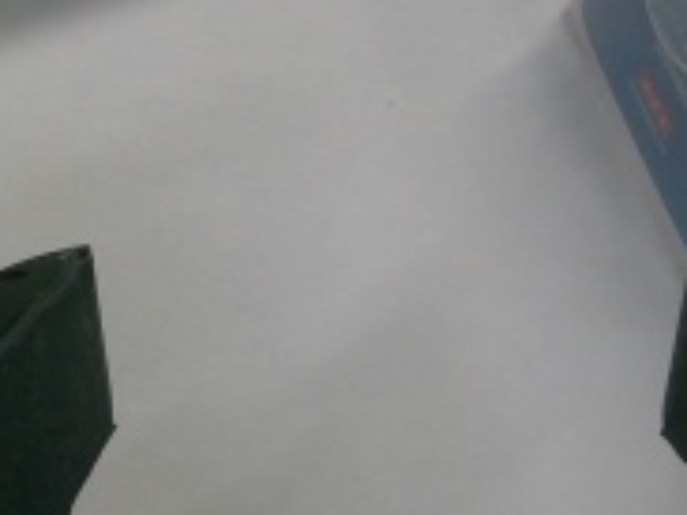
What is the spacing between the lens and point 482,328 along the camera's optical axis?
17.7 centimetres

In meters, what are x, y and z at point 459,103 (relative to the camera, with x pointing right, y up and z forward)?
(0.030, 0.039, 0.214)

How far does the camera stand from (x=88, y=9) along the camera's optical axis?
209 millimetres

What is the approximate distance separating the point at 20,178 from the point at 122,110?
1.15 inches

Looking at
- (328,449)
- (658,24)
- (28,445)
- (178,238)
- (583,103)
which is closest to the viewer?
(28,445)

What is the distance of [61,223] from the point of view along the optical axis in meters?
0.174

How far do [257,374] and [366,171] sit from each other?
0.060 metres

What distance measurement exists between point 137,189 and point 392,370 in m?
0.069

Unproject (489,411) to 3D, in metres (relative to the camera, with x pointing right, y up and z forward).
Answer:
(0.030, -0.032, 0.167)

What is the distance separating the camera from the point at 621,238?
0.650ft

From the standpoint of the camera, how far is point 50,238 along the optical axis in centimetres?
17.1

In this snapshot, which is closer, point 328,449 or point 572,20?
point 328,449

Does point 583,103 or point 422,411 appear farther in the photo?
point 583,103

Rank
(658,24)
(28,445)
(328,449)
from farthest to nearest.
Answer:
(658,24)
(328,449)
(28,445)

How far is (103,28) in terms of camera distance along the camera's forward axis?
0.206 m

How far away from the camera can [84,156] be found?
184 mm

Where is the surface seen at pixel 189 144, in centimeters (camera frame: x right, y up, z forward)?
(-3.6, 2.6, 19.1)

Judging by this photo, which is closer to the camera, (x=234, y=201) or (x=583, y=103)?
(x=234, y=201)

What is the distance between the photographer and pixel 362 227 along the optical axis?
18.7 cm

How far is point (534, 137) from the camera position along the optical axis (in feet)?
0.696

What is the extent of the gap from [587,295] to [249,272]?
3.04 inches

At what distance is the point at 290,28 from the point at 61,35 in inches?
2.26

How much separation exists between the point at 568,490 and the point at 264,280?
76mm
